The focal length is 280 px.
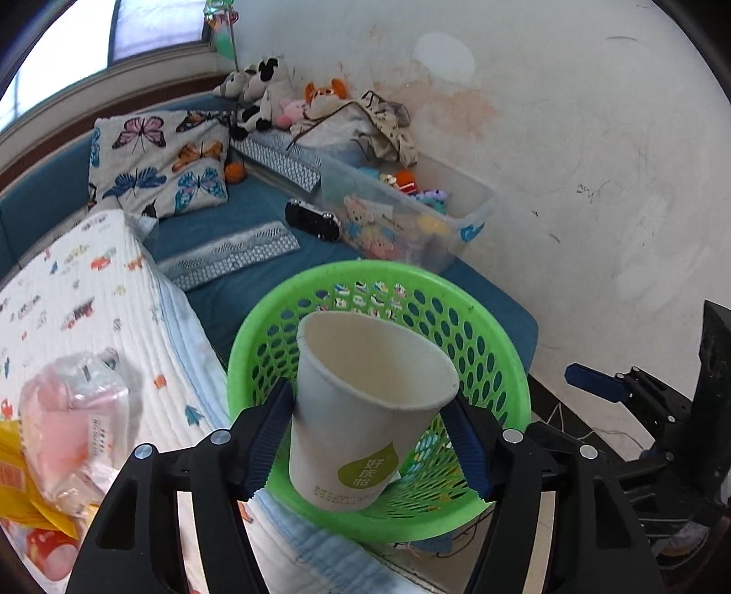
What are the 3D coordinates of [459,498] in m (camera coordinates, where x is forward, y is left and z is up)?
(0.173, -0.073, -0.144)

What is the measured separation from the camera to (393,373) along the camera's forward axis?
122mm

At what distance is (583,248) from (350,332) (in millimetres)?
779

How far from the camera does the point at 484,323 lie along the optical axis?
287mm

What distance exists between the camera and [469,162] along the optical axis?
0.685 meters

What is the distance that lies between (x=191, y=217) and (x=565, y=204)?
3.700 feet

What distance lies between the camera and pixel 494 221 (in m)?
0.733

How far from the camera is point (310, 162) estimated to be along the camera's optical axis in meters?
0.779

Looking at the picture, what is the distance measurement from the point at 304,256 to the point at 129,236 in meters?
0.487

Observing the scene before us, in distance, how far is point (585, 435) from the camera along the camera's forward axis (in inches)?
31.99

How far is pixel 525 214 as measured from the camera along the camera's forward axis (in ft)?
2.157

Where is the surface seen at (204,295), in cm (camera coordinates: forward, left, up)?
(60.4, 38.8, 3.7)

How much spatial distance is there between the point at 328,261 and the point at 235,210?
1.336ft

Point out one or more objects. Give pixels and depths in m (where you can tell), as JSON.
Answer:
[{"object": "yellow wrapper", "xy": [18, 479]}, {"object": "white paper cup", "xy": [360, 438], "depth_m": 0.094}, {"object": "quilted table cover", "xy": [92, 320]}, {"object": "pink plastic bag", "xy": [73, 411]}, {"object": "green mesh basket", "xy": [256, 329]}]

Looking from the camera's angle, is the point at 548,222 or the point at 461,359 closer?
the point at 461,359

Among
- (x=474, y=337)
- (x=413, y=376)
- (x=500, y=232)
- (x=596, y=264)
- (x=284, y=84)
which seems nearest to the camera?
(x=413, y=376)

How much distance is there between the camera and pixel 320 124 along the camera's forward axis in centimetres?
76.8

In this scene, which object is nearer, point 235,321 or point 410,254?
point 235,321
